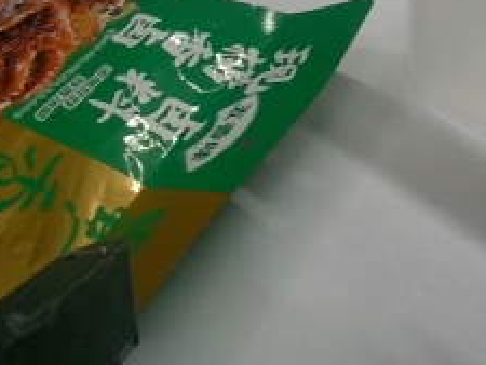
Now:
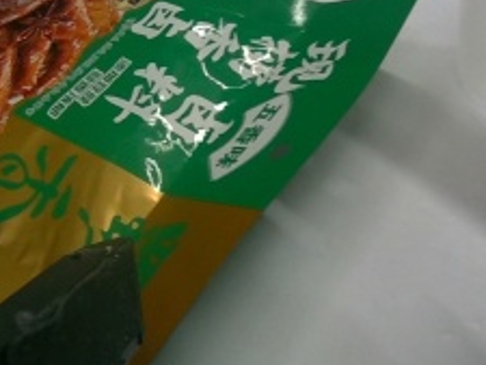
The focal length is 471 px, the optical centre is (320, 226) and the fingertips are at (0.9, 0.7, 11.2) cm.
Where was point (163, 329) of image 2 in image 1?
[143, 297]
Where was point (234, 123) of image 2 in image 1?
[208, 121]
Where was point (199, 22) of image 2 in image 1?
[175, 32]
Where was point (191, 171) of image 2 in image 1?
[168, 165]
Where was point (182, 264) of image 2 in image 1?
[160, 243]
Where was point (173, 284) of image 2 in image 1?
[152, 259]
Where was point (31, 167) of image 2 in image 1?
[19, 165]
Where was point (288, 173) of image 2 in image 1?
[254, 163]
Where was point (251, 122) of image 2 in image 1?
[223, 120]
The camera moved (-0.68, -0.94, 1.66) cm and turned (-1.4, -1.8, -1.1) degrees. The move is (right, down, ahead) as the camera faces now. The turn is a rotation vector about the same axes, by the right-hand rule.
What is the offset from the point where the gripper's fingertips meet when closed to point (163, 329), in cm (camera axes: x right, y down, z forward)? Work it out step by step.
Same point in image 1: (143, 297)
Lens distortion: small
With the camera's turn undone = (143, 297) rotated by (1.4, 1.8, 1.1) degrees = (159, 281)
Disparity in y = 281 - 329 = -48 px
Pixels from centre = 281 - 226 = 55 px
Depth = (focal length * move down - pixels from centre * move ahead) / disparity = (471 * (-0.94) - 55 * 1.66) / (-48) = (-442.74 - 91.3) / (-48) = -534.04 / (-48) = 11.1 cm
Right of the camera = (x - centre x) * depth / focal length = (163 - 320) * 11.1 / 471 = -3.7 cm
Down from the camera = (y - centre y) * depth / focal length = (329 - 226) * 11.1 / 471 = 2.4 cm
Offset = (right, down, depth) - fingertips = (-3.7, 2.4, 11.1) - (0.9, 0.7, 11.2) = (-4.6, 1.7, -0.1) cm
Between the fingers? maybe
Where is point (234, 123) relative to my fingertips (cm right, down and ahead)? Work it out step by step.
Same point in image 1: (208, 121)
Lens distortion: small
With the camera's turn undone = (208, 121) rotated by (1.4, 1.8, 1.1) degrees = (225, 108)
Disparity in y = 108 - 123 = -15 px
Pixels from centre = 108 - 226 = -118 px
Depth = (focal length * move down - pixels from centre * move ahead) / disparity = (471 * (-0.94) - (-118) * 1.66) / (-15) = (-442.74 - (-195.88)) / (-15) = -246.86 / (-15) = 16.5 cm
Right of the camera = (x - centre x) * depth / focal length = (234 - 320) * 16.5 / 471 = -3.0 cm
Down from the camera = (y - centre y) * depth / focal length = (123 - 226) * 16.5 / 471 = -3.6 cm
Offset = (right, down, depth) - fingertips = (-3.0, -3.6, 16.5) - (0.9, 0.7, 11.2) = (-3.9, -4.3, 5.3) cm
Between the fingers? no
